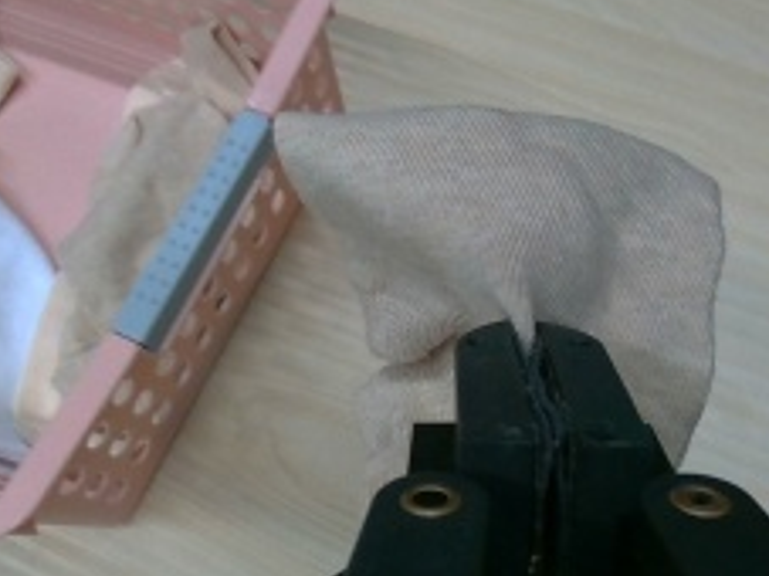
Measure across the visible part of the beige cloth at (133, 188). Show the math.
Physical span ≈ 15.4 cm
Opposite edges: (28, 366), (227, 31)
Span in pixels = √((227 − 28)² + (366 − 31)²) = 390 px
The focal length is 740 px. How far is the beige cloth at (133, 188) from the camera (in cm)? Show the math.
Depth = focal length × physical span / span in pixels = 740 × 15.4 / 390 = 29.2 cm
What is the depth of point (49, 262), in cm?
29.8
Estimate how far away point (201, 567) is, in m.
0.263
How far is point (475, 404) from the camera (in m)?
0.087
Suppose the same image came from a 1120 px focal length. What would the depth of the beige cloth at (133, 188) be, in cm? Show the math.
Depth = focal length × physical span / span in pixels = 1120 × 15.4 / 390 = 44.2 cm
